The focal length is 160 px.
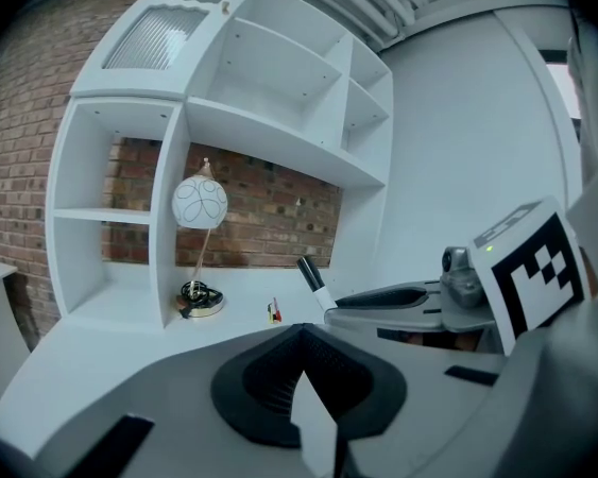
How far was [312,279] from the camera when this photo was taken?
0.161m

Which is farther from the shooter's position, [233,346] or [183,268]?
[183,268]

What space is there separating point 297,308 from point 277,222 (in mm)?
378

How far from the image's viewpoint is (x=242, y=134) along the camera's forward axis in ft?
1.244

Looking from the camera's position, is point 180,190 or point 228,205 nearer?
point 180,190

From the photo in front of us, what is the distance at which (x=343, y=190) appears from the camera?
78.6cm

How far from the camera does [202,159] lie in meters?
0.511

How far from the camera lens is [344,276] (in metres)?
0.742

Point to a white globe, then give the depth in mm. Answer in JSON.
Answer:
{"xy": [201, 203], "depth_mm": 304}

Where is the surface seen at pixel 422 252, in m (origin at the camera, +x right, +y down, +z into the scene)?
(0.488, 0.050, 0.543)

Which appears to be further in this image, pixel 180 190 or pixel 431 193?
pixel 431 193

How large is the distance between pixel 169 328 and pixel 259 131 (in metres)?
0.532

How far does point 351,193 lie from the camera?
2.446ft

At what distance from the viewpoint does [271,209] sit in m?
0.687

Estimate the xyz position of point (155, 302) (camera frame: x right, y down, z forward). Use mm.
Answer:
(-312, 135, 265)

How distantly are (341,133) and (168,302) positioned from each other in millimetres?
697

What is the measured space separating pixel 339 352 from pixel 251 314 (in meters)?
0.438

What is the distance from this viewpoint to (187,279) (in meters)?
0.482
